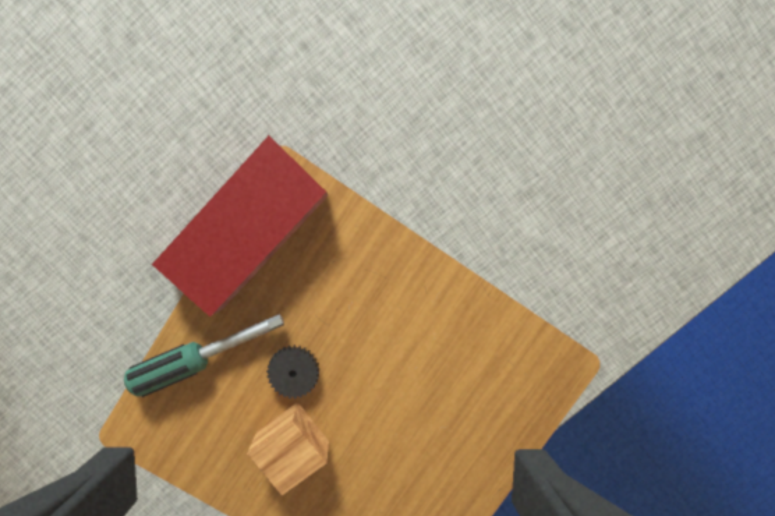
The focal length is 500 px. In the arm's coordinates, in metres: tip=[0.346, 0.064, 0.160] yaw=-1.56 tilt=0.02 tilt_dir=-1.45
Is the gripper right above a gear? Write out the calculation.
Gear: at (289, 378)
Spot straight below the gripper: (340, 316)
Error right in the image: about -0.036 m
Error up in the image: about -0.044 m
Image right, in the arm's axes = (cos(yaw), sin(yaw)) = (cos(-1.56), sin(-1.56)) = (0.011, -1.000)
Image up, in the arm's axes = (-sin(yaw), cos(yaw)) = (1.000, 0.011)
Move = error right * image right + error up * image up = -0.036 * (0.011, -1.000) + (-0.044) * (1.000, 0.011) = (-0.044, 0.036) m
Goal = tip + move = (0.346, 0.064) + (-0.044, 0.036) = (0.302, 0.100) m
Length of the move = sqrt((-0.044)^2 + 0.036^2) = 0.057 m
Lined up (within 0.02 m)? 0.057 >= 0.02, so no
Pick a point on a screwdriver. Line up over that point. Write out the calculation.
Screwdriver: at (186, 360)
Spot straight below the gripper: (340, 316)
Error right in the image: about -0.107 m
Error up in the image: about -0.028 m
Image right, in the arm's axes = (cos(yaw), sin(yaw)) = (cos(-1.56), sin(-1.56)) = (0.011, -1.000)
Image up, in the arm's axes = (-sin(yaw), cos(yaw)) = (1.000, 0.011)
Move = error right * image right + error up * image up = -0.107 * (0.011, -1.000) + (-0.028) * (1.000, 0.011) = (-0.029, 0.107) m
Goal = tip + move = (0.346, 0.064) + (-0.029, 0.107) = (0.317, 0.171) m
Length of the move = sqrt((-0.029)^2 + 0.107^2) = 0.111 m
Already lined up (within 0.02 m)? 0.111 >= 0.02, so no
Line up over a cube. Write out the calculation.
Cube: at (289, 449)
Spot straight below the gripper: (340, 316)
Error right in the image: about -0.034 m
Error up in the image: about -0.087 m
Image right, in the arm's axes = (cos(yaw), sin(yaw)) = (cos(-1.56), sin(-1.56)) = (0.011, -1.000)
Image up, in the arm's axes = (-sin(yaw), cos(yaw)) = (1.000, 0.011)
Move = error right * image right + error up * image up = -0.034 * (0.011, -1.000) + (-0.087) * (1.000, 0.011) = (-0.087, 0.033) m
Goal = tip + move = (0.346, 0.064) + (-0.087, 0.033) = (0.259, 0.097) m
Length of the move = sqrt((-0.087)^2 + 0.033^2) = 0.093 m
Already lined up (within 0.02 m)? 0.093 >= 0.02, so no
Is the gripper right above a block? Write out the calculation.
Block: at (240, 228)
Spot straight below the gripper: (340, 316)
Error right in the image: about -0.065 m
Error up in the image: about 0.064 m
Image right, in the arm's axes = (cos(yaw), sin(yaw)) = (cos(-1.56), sin(-1.56)) = (0.011, -1.000)
Image up, in the arm's axes = (-sin(yaw), cos(yaw)) = (1.000, 0.011)
Move = error right * image right + error up * image up = -0.065 * (0.011, -1.000) + 0.064 * (1.000, 0.011) = (0.063, 0.066) m
Goal = tip + move = (0.346, 0.064) + (0.063, 0.066) = (0.409, 0.130) m
Length of the move = sqrt(0.063^2 + 0.066^2) = 0.091 m
Lined up (within 0.02 m)? 0.091 >= 0.02, so no
